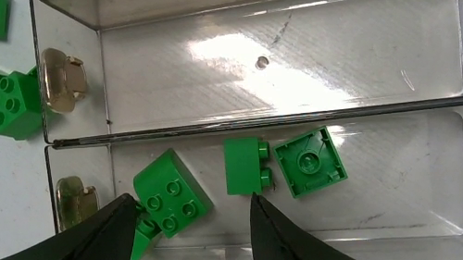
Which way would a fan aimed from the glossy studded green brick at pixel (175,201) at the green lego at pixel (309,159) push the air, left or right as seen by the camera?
right
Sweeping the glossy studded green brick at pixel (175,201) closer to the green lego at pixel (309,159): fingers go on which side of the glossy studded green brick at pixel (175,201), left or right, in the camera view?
left
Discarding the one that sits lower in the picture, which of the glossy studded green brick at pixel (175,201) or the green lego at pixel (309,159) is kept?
the green lego
